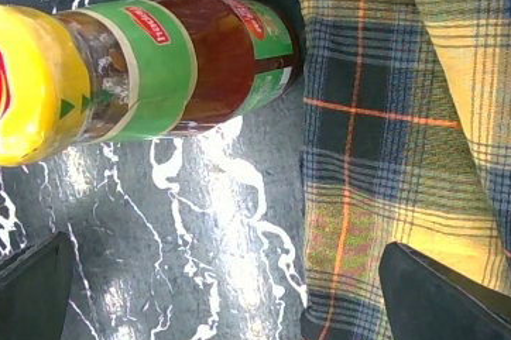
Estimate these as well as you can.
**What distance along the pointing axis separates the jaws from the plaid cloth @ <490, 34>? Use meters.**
0.092 meters

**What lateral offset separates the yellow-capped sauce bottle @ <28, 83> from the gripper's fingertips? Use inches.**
1.5 inches to the left

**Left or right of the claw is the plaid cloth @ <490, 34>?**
right

